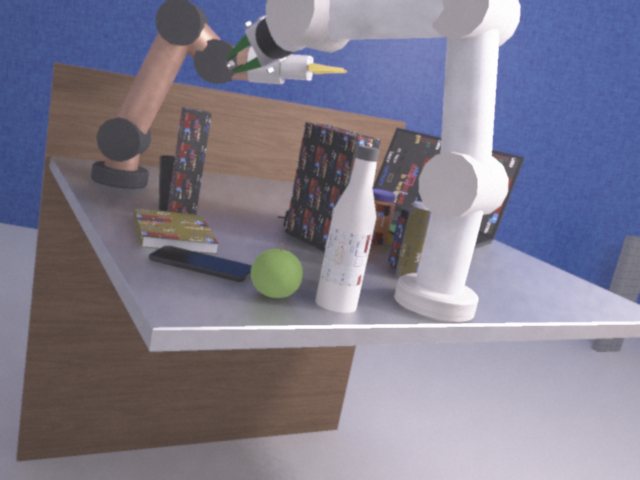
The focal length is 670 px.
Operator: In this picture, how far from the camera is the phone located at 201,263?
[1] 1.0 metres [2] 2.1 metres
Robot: [1] 1.0 metres
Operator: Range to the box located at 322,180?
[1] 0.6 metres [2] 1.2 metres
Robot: [2] 1.2 metres
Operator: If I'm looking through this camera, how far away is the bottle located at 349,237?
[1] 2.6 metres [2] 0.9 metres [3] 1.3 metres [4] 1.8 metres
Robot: [2] 0.9 metres
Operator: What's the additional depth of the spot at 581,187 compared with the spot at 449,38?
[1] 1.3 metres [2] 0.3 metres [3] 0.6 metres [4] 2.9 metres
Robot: [4] 2.9 metres
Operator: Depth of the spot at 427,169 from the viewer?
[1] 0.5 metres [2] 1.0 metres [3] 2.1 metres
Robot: [2] 1.0 metres
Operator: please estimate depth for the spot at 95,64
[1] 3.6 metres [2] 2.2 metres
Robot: [1] 3.6 metres
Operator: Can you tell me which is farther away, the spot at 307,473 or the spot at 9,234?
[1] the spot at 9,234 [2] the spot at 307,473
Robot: [1] the spot at 9,234
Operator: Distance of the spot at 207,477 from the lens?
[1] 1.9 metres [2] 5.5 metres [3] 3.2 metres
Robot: [1] 1.9 metres
